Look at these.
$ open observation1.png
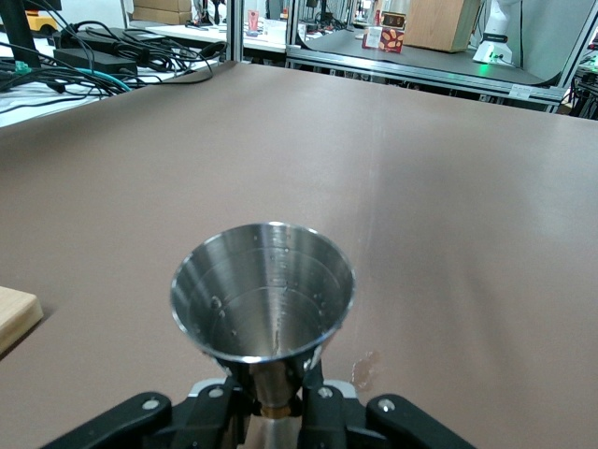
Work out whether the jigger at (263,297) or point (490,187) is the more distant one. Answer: Point (490,187).
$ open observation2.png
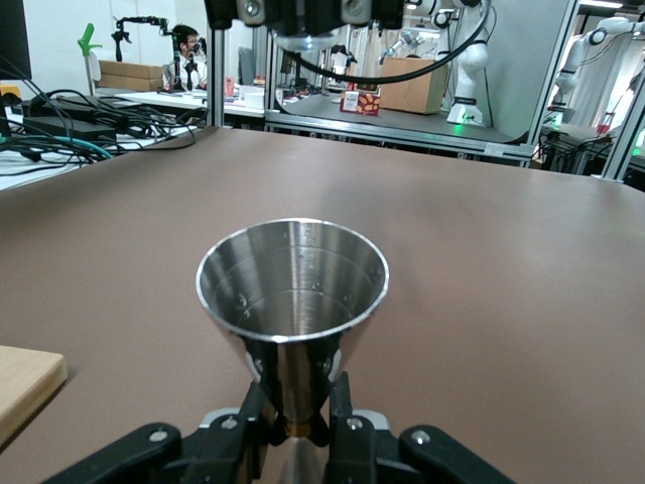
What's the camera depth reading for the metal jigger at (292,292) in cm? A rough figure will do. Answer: Roughly 13 centimeters.
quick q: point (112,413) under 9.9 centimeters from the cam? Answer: No.
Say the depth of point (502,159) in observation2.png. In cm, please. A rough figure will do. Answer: Roughly 173 centimeters.
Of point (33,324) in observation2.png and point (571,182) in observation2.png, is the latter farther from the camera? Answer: Yes.
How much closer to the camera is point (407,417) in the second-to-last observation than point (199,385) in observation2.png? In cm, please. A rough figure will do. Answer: 15 centimeters.
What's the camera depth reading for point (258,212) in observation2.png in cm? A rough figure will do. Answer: Roughly 55 centimeters.
